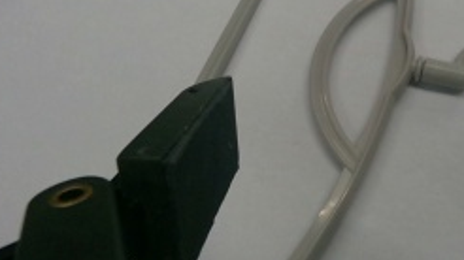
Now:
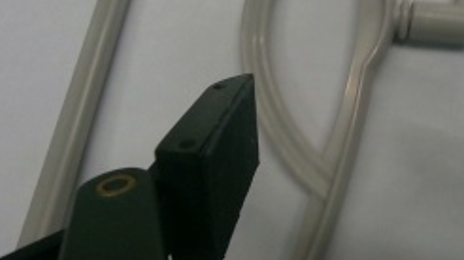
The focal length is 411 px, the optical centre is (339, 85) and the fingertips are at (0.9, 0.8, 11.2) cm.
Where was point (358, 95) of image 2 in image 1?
[382, 108]
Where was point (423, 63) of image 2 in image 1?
[429, 99]
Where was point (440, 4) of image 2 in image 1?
[444, 62]
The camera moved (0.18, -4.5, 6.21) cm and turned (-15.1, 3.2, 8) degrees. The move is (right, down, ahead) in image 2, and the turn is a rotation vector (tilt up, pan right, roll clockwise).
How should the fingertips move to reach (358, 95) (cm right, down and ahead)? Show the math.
Match in image 1: (382, 108)
Lens distortion: small
Without the rotation = (382, 108) rotated by (15.1, -3.2, -8) degrees = (355, -6)
Shift in y = -6 - 95 = -101 px
Pixels from centre = -6 - 85 = -91 px
Depth = (focal length * move down - pixels from centre * move ahead) / shift = (411 * (-4.5) - (-91) * 6.21) / (-101) = (-1849.5 - (-565.11)) / (-101) = -1284.39 / (-101) = 12.7 cm
Right of the camera = (x - centre x) * depth / focal length = (358 - 339) * 12.7 / 411 = 0.6 cm
Down from the camera = (y - centre y) * depth / focal length = (95 - 85) * 12.7 / 411 = 0.3 cm
Offset = (right, down, depth) - fingertips = (0.6, 0.3, 12.7) - (0.9, 0.8, 11.2) = (-0.3, -0.5, 1.5) cm
Would the fingertips close on that exact spot? no
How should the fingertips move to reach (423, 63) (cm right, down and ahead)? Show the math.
Match in image 1: (429, 99)
Lens distortion: small
Without the rotation = (429, 99) rotated by (15.1, -3.2, -8) degrees = (401, -22)
Shift in y = -22 - 63 = -85 px
Pixels from centre = -22 - 85 = -107 px
Depth = (focal length * move down - pixels from centre * move ahead) / shift = (411 * (-4.5) - (-107) * 6.21) / (-85) = (-1849.5 - (-664.47)) / (-85) = -1185.03 / (-85) = 13.9 cm
Right of the camera = (x - centre x) * depth / focal length = (423 - 339) * 13.9 / 411 = 2.8 cm
Down from the camera = (y - centre y) * depth / focal length = (63 - 85) * 13.9 / 411 = -0.7 cm
Offset = (right, down, depth) - fingertips = (2.8, -0.7, 13.9) - (0.9, 0.8, 11.2) = (1.9, -1.5, 2.7) cm
Would the fingertips close on that exact spot? no
